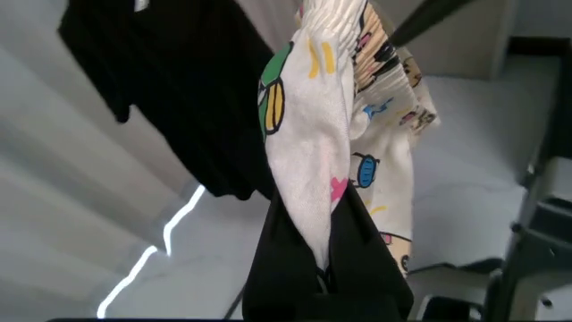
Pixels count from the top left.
Along the viewing direction, how far away is pixel x=541, y=274 (m)? Use a full sentence. Pixel x=541, y=274 has a depth from the camera of 0.277 m.
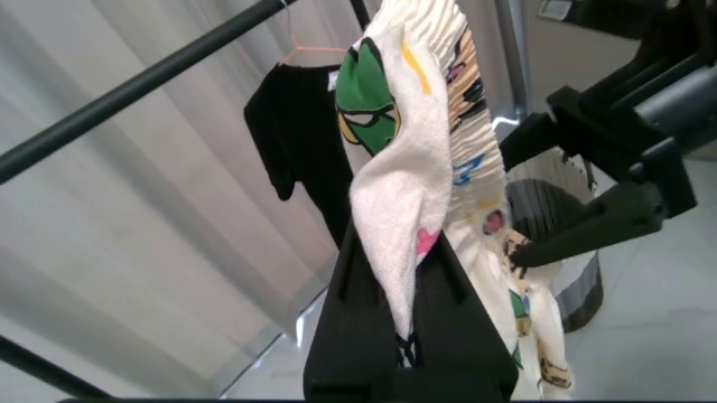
Along the viewing direction, how far away is pixel x=496, y=41 (m)? Use a full sentence. Pixel x=496, y=41 has a depth from the camera of 1.652 m.
